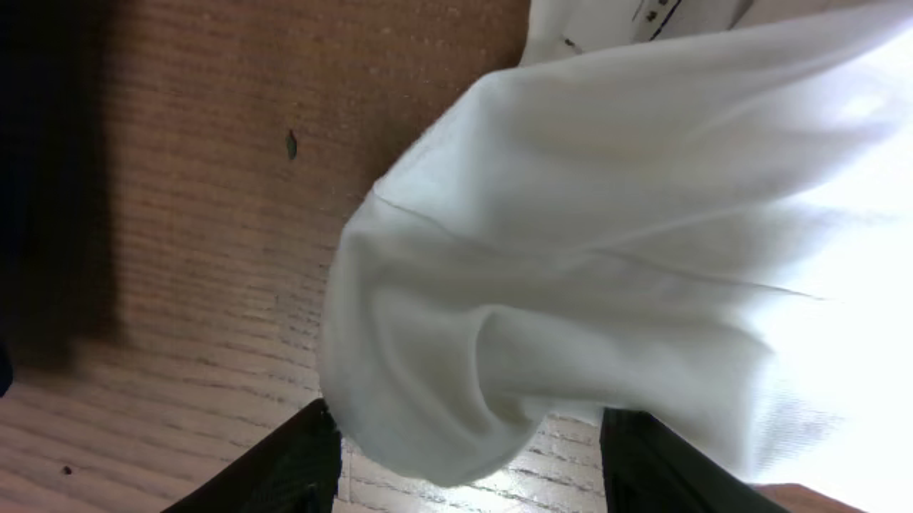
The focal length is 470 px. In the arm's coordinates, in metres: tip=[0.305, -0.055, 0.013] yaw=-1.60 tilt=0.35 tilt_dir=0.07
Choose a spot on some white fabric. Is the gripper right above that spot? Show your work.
White fabric: pixel (625, 247)
Spot straight below the gripper: (456, 410)
Offset right in the picture ≈ 0.037 m
Offset up in the picture ≈ 0.035 m
Picture right, in the arm's axes = (cos(yaw), sin(yaw)) = (cos(-1.60), sin(-1.60)) = (-0.029, -1.000)
Picture up, in the arm's axes = (-sin(yaw), cos(yaw)) = (1.000, -0.029)
Move = offset right × picture right + offset up × picture up = 0.037 × (-0.029, -1.000) + 0.035 × (1.000, -0.029) = (0.034, -0.038) m
Goal = tip + move = (0.305, -0.055) + (0.034, -0.038) = (0.339, -0.093) m
Length of the move = √(0.034² + (-0.038)²) = 0.051 m
Lined up (within 0.02 m)? 0.051 ≥ 0.02, so no
